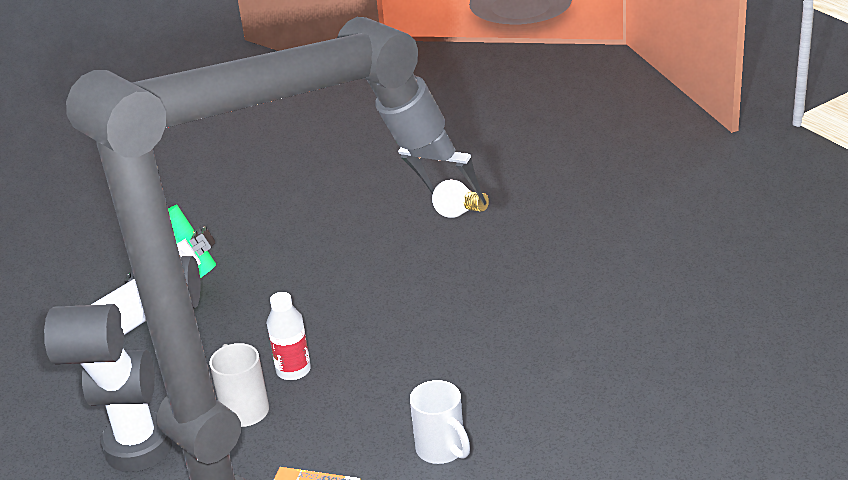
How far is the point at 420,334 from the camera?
198.0 cm

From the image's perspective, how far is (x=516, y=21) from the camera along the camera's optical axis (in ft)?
9.074

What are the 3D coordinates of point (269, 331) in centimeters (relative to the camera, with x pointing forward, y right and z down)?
(188.0, -22.1, 13.1)

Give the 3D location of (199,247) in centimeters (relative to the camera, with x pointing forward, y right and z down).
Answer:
(193.5, -33.1, 1.1)

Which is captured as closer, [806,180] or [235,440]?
[235,440]

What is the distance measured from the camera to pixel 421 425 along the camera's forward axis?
1.723 meters

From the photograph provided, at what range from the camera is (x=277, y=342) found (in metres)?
1.880

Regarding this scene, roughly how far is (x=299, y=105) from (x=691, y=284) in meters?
0.931

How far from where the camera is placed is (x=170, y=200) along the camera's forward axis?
2345 millimetres

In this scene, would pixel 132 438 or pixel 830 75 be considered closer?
pixel 132 438

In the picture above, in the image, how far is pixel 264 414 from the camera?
1.856 m

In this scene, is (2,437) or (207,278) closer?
(2,437)

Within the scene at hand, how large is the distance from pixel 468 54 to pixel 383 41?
1140mm

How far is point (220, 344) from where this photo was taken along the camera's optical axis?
78.71 inches

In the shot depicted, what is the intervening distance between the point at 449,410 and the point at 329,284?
1.510ft

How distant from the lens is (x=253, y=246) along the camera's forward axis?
220.6 cm

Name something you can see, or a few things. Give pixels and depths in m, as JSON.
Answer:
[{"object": "bottle", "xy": [287, 338], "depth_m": 1.873}, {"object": "mug", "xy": [438, 422], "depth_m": 1.711}]

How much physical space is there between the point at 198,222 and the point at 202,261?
23.8cm
